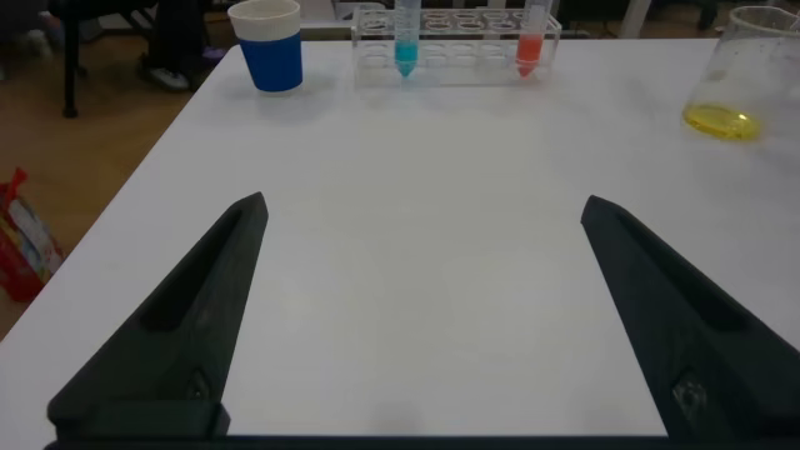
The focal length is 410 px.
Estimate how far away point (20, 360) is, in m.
0.240
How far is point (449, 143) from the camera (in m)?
0.408
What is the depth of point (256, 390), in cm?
22.7
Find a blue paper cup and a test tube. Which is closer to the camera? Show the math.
Blue paper cup: at (265, 19), depth ≈ 41.0 cm
Test tube: at (409, 43), depth ≈ 46.3 cm
Compare the depths: 41.0 < 46.3
Answer: blue paper cup
